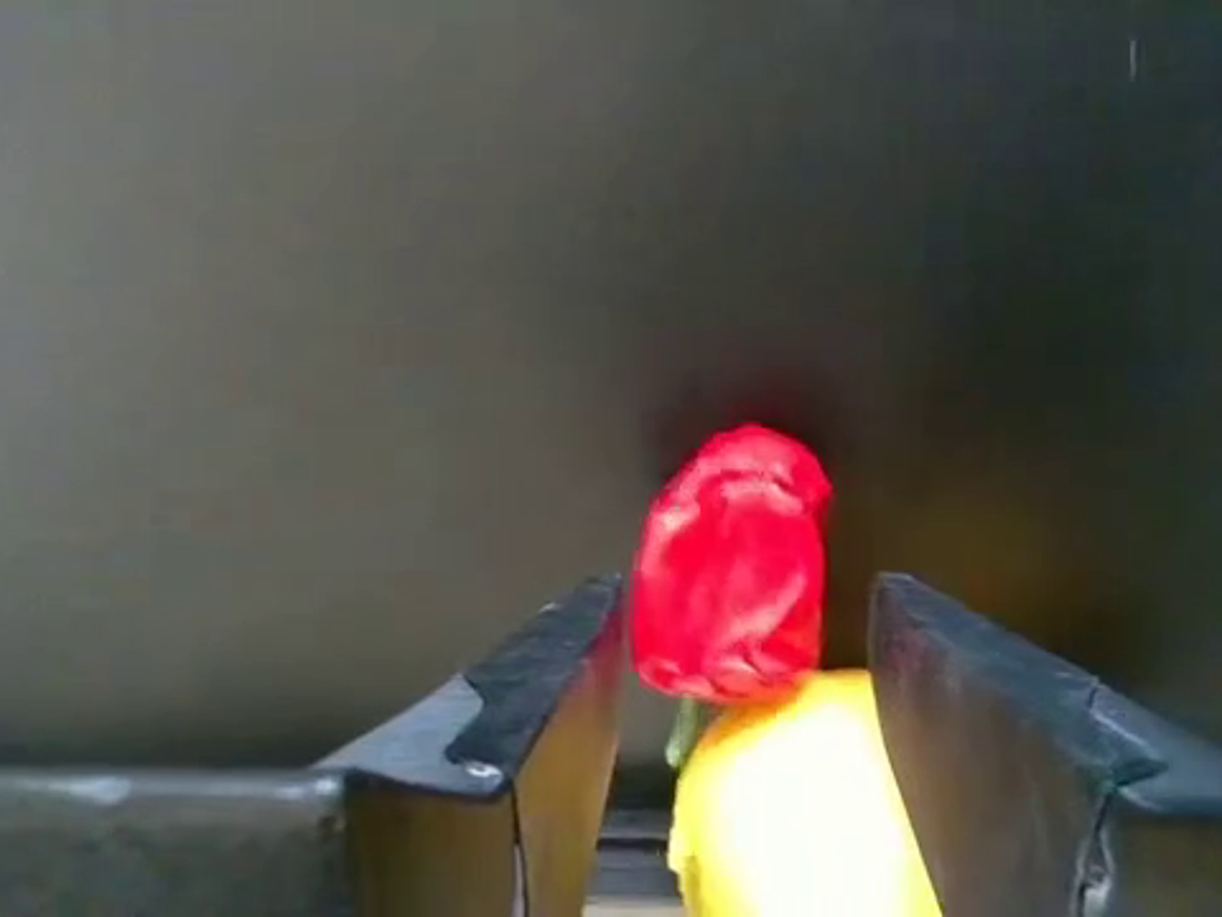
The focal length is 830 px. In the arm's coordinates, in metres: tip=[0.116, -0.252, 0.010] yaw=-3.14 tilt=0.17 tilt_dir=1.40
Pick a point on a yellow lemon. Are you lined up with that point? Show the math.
Yellow lemon: pixel (795, 841)
Spot straight below the gripper: (722, 611)
Gap right in the image ≈ 0.009 m
Gap up in the image ≈ -0.023 m
Image right, in the arm's axes = (cos(yaw), sin(yaw)) = (cos(-3.14), sin(-3.14)) = (-1.000, -0.002)
Image up, in the arm's axes = (-sin(yaw), cos(yaw)) = (0.002, -1.000)
Move = gap right × image right + gap up × image up = 0.009 × (-1.000, -0.002) + (-0.023) × (0.002, -1.000) = (-0.009, 0.023) m
New position = tip + move = (0.116, -0.252) + (-0.009, 0.023) = (0.107, -0.229) m
Distance to move = √((-0.009)² + 0.023²) = 0.025 m
Lined up (within 0.02 m)? 0.025 ≥ 0.02, so no
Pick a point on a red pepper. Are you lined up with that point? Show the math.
Red pepper: pixel (726, 584)
Spot straight below the gripper: (722, 611)
Gap right in the image ≈ 0.000 m
Gap up in the image ≈ 0.007 m
Image right, in the arm's axes = (cos(yaw), sin(yaw)) = (cos(-3.14), sin(-3.14)) = (-1.000, -0.002)
Image up, in the arm's axes = (-sin(yaw), cos(yaw)) = (0.002, -1.000)
Move = gap right × image right + gap up × image up = 0.000 × (-1.000, -0.002) + 0.007 × (0.002, -1.000) = (0.000, -0.007) m
New position = tip + move = (0.116, -0.252) + (0.000, -0.007) = (0.116, -0.259) m
Distance to move = √(0.000² + (-0.007)²) = 0.007 m
Lined up (within 0.02 m)? 0.007 < 0.02, so yes
